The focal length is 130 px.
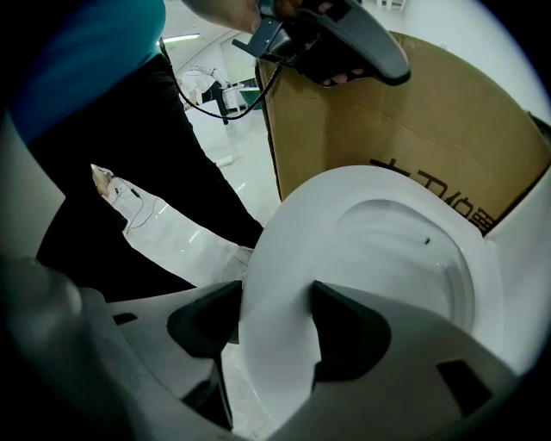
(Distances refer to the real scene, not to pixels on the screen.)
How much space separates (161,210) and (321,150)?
136.0 cm

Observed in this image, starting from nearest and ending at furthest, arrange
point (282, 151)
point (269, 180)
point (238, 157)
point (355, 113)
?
point (355, 113)
point (282, 151)
point (269, 180)
point (238, 157)

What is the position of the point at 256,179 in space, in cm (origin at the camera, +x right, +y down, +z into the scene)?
(-15.2, -29.4, 95.9)

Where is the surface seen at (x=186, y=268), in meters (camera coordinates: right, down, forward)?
(-0.505, 0.281, 0.611)

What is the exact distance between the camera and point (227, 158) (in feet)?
3.89

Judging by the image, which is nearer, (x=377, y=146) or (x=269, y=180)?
(x=377, y=146)

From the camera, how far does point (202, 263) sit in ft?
2.02

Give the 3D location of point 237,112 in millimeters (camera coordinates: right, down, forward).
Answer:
(-1225, -3260, 3253)

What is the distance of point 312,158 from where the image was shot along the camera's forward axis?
0.26m

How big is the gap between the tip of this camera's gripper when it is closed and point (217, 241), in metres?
0.67

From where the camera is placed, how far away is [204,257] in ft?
2.10

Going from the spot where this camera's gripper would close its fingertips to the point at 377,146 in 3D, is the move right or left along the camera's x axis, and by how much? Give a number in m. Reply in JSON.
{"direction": "right", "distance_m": 0.177}

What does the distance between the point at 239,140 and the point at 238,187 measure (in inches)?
40.69

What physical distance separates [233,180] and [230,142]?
0.97 metres

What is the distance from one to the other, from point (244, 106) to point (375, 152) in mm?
4895

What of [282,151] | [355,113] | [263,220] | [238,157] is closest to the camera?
[355,113]

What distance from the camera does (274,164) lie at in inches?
13.80

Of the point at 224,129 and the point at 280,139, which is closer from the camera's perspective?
the point at 280,139

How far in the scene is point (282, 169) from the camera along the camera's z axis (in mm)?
329

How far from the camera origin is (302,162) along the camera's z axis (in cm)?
28.0

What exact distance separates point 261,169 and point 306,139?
2.847ft

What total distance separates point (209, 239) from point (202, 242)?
4.8 centimetres

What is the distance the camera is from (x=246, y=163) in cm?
114.4

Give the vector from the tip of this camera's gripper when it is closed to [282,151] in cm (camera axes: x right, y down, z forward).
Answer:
(2.1, -21.2, 18.0)

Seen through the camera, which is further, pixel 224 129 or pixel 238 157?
pixel 224 129

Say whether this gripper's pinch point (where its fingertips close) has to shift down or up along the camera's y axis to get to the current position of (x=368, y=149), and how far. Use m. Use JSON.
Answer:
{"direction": "up", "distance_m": 0.172}

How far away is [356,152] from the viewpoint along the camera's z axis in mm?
198
